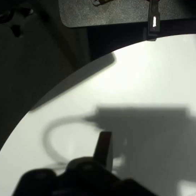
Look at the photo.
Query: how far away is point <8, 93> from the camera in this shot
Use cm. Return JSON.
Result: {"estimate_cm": 156.3}
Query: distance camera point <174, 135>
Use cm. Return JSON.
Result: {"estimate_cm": 55.3}
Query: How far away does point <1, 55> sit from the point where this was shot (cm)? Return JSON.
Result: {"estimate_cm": 154.3}
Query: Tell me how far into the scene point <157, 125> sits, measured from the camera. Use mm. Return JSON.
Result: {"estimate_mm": 555}
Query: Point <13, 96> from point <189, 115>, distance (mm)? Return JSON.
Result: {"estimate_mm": 1217}
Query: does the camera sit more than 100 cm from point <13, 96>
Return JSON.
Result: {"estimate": true}
